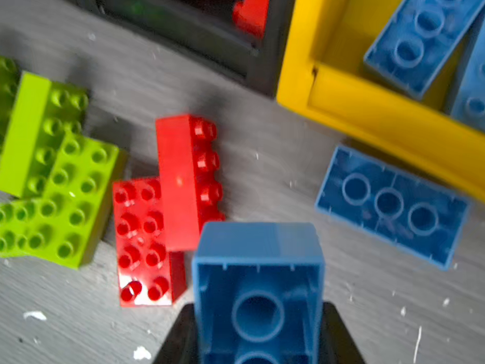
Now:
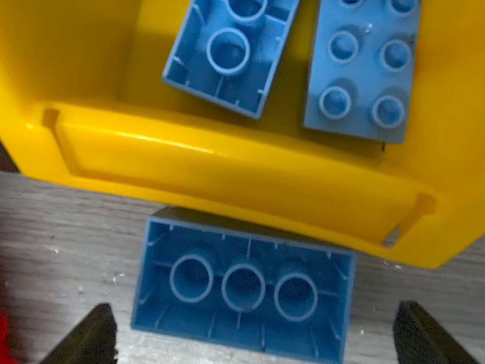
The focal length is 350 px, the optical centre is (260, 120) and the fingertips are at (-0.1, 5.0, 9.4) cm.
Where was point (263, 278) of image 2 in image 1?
[403, 202]
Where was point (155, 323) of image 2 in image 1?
[328, 210]
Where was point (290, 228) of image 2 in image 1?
[433, 171]
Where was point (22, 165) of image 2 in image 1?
[279, 95]
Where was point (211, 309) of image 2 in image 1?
[363, 213]
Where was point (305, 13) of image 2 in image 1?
[465, 39]
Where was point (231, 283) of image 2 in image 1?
[380, 199]
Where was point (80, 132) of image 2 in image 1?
[326, 84]
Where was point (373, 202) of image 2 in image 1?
out of view
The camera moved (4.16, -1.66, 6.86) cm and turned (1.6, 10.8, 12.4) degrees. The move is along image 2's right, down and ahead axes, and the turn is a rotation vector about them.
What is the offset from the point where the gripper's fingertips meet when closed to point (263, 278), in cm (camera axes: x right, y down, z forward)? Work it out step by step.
Match in image 1: (403, 202)
Lens distortion: small
Corrected for the turn = (403, 202) rotated by (-1.6, -10.8, -12.4) degrees = (346, 183)
Disparity in y = 183 - 278 = -95 px
Pixels from centre = 183 - 120 = 63 px
Depth = (focal length × move down - pixels from centre × move ahead) / disparity = (350 × (-1.66) - 63 × 6.86) / (-95) = (-581 - 432.18) / (-95) = -1013.18 / (-95) = 10.7 cm
Right of the camera ≈ 0.1 cm
Down from the camera ≈ 4.5 cm
Offset = (right, down, depth) - fingertips = (0.1, 4.5, 10.7) - (-0.1, 5.0, 9.4) = (0.2, -0.5, 1.3) cm
Would the fingertips close on that exact spot? maybe
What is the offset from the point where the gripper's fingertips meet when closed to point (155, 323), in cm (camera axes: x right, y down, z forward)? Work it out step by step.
Match in image 1: (328, 210)
Lens distortion: small
Corrected for the turn = (328, 210) rotated by (-1.6, -10.8, -12.4) degrees = (280, 209)
Disparity in x = 280 - 155 = 125 px
Pixels from centre = 280 - 260 = 20 px
Depth = (focal length × move right - pixels from centre × move ahead) / disparity = (350 × 4.16 - 20 × 6.86) / 125 = (1456 - 137.2) / 125 = 1318.8 / 125 = 10.6 cm
Right of the camera ≈ -3.2 cm
Down from the camera ≈ 5.8 cm
Offset = (right, down, depth) - fingertips = (-3.2, 5.8, 10.6) - (-0.1, 5.0, 9.4) = (-3.1, 0.8, 1.2) cm
Would the fingertips close on that exact spot? maybe
